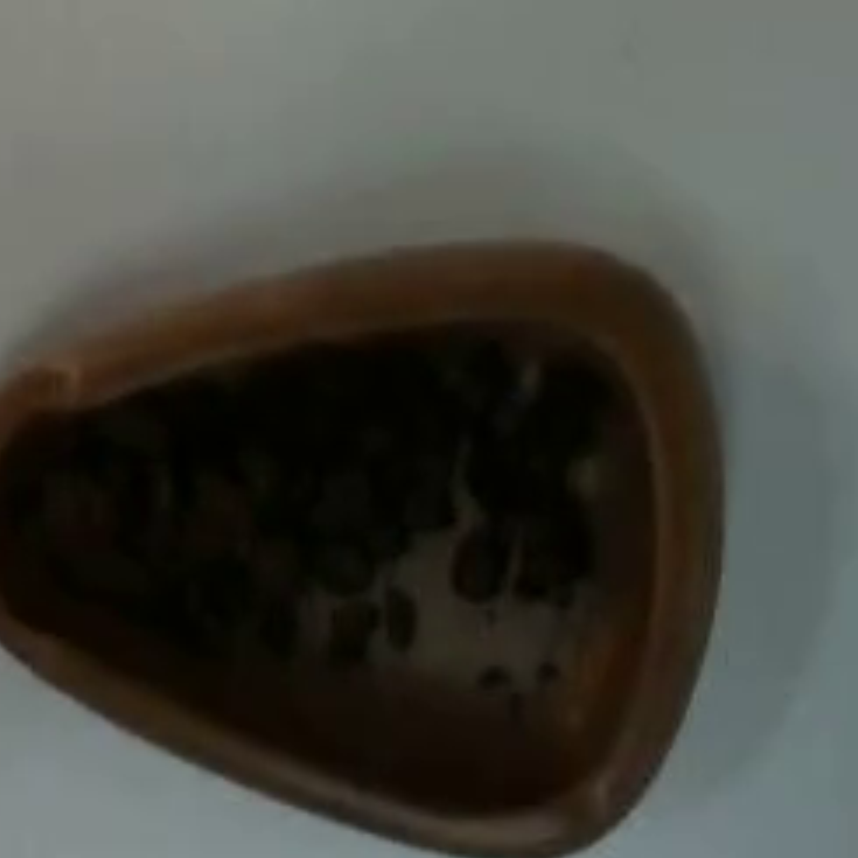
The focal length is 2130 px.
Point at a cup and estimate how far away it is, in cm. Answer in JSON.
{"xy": [684, 530], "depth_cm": 25.6}
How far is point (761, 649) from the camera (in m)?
0.280
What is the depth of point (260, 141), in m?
0.270
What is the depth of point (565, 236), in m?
0.272
